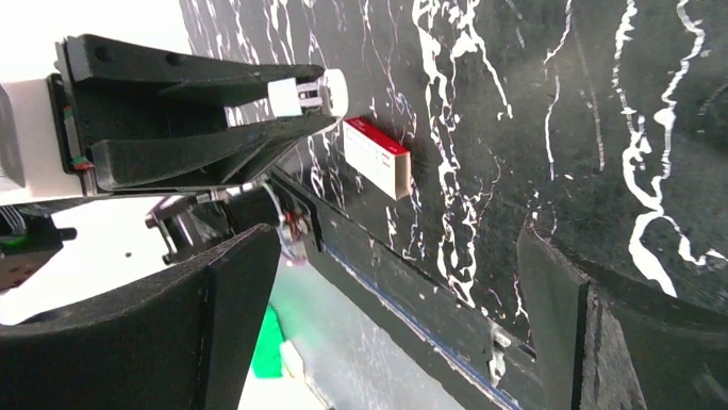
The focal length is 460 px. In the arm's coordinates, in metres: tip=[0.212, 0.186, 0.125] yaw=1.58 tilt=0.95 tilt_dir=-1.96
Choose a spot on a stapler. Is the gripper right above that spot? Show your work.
Stapler: pixel (309, 95)
Going straight down, the gripper lands at: (594, 138)
Error right in the image ~ -0.135 m
Error up in the image ~ -0.003 m
Image right, in the arm's axes = (cos(yaw), sin(yaw)) = (cos(1.58), sin(1.58)) = (-0.009, 1.000)
Image up, in the arm's axes = (-sin(yaw), cos(yaw)) = (-1.000, -0.009)
Move = error right * image right + error up * image up = -0.135 * (-0.009, 1.000) + (-0.003) * (-1.000, -0.009) = (0.004, -0.135) m
New position = tip + move = (0.212, 0.186) + (0.004, -0.135) = (0.216, 0.051) m
Length of the move = sqrt(0.004**2 + (-0.135)**2) = 0.135 m
Lined up (within 0.02 m)? 0.135 >= 0.02, so no
